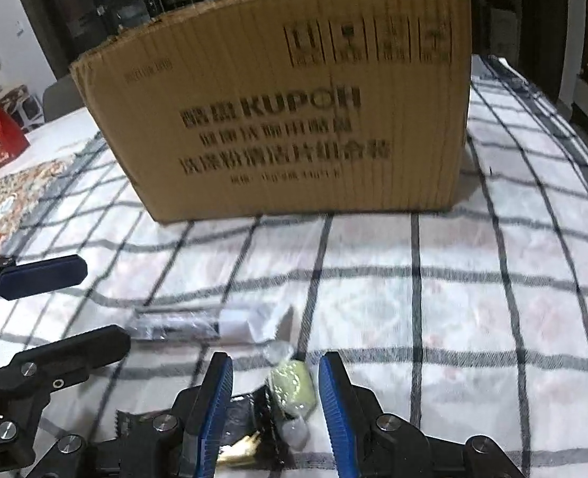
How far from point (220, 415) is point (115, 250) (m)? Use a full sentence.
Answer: The 3D distance between point (115, 250) and point (220, 415) comes to 0.212 metres.
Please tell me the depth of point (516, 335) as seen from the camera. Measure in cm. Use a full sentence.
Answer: Seen from the camera, point (516, 335) lies at a depth of 14.3 centimetres.
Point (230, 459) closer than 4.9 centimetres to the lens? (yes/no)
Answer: No
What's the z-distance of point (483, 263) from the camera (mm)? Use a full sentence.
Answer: The camera is separated from point (483, 263) by 179 millimetres.
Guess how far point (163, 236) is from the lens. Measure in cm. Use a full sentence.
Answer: The range from the camera to point (163, 236) is 24.7 centimetres.
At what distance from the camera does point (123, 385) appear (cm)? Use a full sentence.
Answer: From the viewpoint of this photo, point (123, 385) is 16.2 centimetres away.
